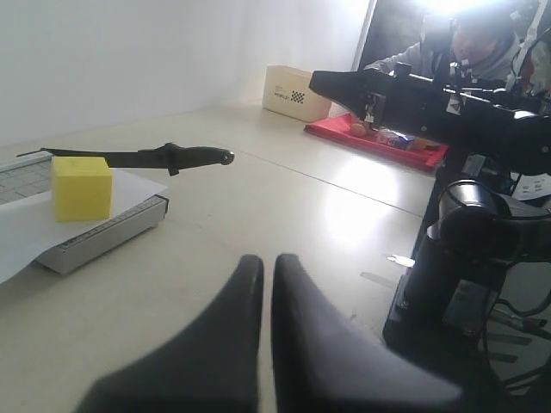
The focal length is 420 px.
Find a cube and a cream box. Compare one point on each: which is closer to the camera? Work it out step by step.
Cube: at (81, 187), depth ≈ 49.9 cm
Cream box: at (295, 92), depth ≈ 137.2 cm
Comparison: 49.9 < 137.2
Closer: cube
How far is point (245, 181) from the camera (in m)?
0.82
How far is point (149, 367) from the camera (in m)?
0.06
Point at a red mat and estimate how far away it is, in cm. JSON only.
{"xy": [386, 141], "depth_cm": 121.5}
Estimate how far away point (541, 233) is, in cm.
42.3
